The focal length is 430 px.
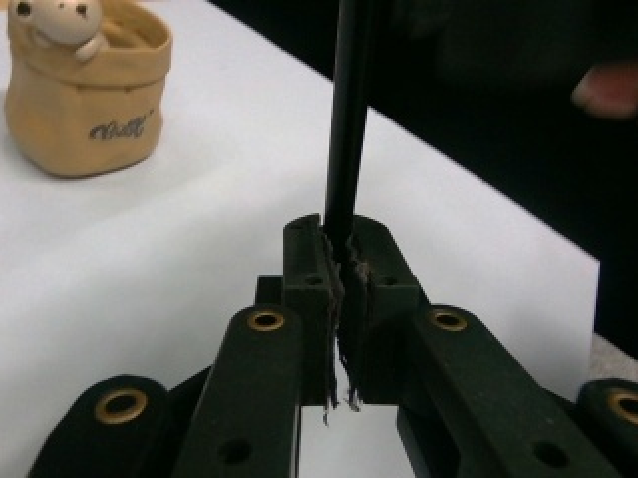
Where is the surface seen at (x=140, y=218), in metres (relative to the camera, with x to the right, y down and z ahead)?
(-0.101, -0.012, 0.238)

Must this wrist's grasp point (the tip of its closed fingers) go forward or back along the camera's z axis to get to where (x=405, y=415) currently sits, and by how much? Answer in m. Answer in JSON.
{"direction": "back", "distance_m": 0.033}

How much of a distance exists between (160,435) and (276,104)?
36.1 centimetres

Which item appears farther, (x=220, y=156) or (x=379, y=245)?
(x=220, y=156)

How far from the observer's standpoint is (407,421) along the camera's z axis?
79mm

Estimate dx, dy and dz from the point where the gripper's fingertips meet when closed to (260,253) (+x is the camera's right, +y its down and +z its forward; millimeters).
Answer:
(-37, 1, 140)

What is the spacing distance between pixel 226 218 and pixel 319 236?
0.165 meters

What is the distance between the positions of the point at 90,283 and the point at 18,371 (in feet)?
0.161

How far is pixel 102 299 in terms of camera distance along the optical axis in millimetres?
196

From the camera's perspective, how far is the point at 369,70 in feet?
0.273

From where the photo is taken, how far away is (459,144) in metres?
0.496

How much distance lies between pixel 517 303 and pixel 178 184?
24.8cm

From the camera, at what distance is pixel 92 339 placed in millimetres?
182

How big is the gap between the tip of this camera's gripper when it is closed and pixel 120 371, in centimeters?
11.8

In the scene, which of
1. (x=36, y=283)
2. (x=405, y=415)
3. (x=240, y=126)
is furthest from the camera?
(x=240, y=126)

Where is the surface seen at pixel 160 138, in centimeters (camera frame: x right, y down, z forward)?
(-10.9, -6.9, 29.1)

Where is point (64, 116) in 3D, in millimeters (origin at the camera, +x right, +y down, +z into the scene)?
(-127, -61, 207)

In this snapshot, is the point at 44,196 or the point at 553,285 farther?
the point at 553,285

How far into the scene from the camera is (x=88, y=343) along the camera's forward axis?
18.0cm

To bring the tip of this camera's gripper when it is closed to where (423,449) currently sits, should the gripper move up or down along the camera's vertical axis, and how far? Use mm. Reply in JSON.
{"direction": "down", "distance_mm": 27}

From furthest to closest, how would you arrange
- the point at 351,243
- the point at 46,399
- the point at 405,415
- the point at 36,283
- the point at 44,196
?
the point at 44,196 → the point at 36,283 → the point at 46,399 → the point at 351,243 → the point at 405,415

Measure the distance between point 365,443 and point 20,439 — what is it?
141 millimetres

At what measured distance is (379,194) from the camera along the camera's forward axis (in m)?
0.346

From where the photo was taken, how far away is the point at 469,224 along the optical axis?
0.366 m

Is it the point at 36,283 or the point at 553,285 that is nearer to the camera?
the point at 36,283

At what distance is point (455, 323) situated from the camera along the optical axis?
0.076 metres
